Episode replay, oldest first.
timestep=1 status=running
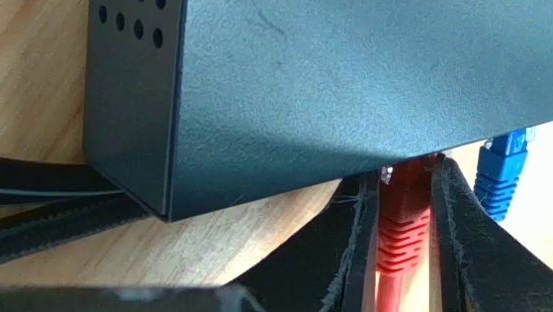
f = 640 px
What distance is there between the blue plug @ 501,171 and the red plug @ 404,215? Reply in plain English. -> Around 4.7cm.
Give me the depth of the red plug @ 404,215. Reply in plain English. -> 13.6cm.
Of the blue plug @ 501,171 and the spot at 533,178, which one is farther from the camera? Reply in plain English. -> Probably the spot at 533,178.
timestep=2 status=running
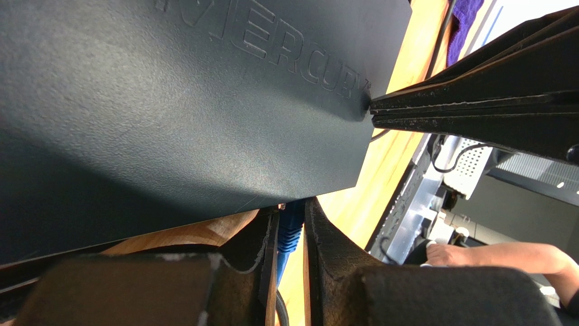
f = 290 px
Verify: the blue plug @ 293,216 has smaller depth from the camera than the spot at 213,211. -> no
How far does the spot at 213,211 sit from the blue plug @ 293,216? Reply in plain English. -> roughly 5.3cm
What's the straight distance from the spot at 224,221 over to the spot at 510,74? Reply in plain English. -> approx 11.5cm
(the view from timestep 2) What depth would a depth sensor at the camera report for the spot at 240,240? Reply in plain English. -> It's 8.9cm away.
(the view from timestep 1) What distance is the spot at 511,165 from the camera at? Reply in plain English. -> That's 17.0cm.
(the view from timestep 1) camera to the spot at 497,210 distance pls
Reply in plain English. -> Close to 17.3cm.
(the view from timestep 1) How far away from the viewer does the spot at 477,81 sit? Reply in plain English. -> I'd estimate 12.8cm.
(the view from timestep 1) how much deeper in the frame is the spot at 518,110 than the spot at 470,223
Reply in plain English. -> It's 4.4cm deeper.
